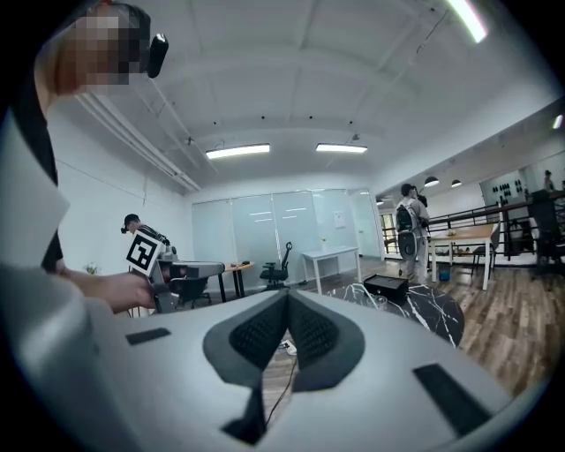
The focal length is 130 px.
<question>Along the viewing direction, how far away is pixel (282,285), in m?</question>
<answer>2.990 meters</answer>
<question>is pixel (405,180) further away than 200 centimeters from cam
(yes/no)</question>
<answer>Yes</answer>
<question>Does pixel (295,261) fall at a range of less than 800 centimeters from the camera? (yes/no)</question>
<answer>Yes</answer>
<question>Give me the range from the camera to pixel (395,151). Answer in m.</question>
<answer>2.806 meters</answer>
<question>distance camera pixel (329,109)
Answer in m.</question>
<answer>2.382 meters</answer>
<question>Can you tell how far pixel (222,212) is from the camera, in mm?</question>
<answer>3258 millimeters</answer>
